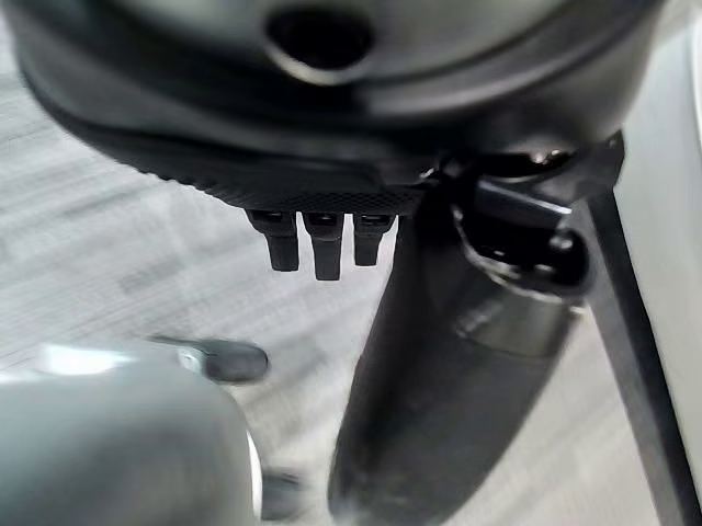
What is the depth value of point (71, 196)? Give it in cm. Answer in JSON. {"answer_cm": 48.3}
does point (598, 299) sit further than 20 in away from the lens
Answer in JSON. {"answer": true}
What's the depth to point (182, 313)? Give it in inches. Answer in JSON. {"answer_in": 20.5}
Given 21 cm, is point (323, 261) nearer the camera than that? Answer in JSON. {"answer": true}
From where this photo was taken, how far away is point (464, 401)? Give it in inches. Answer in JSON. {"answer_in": 2.9}
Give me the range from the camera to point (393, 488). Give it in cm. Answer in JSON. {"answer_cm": 9.2}
